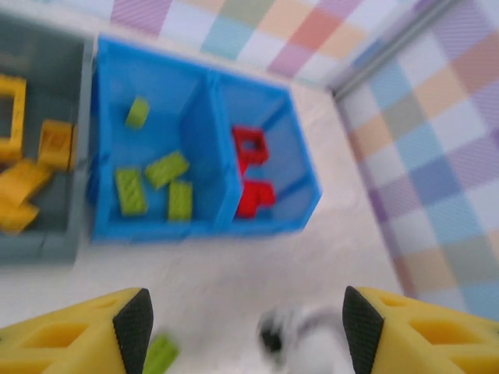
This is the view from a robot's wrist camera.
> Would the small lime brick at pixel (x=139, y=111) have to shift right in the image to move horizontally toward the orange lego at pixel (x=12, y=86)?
no
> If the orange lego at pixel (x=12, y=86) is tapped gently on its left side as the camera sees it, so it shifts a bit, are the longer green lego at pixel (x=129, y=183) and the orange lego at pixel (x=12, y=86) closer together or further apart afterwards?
closer together
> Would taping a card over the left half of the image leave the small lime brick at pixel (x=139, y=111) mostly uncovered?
no
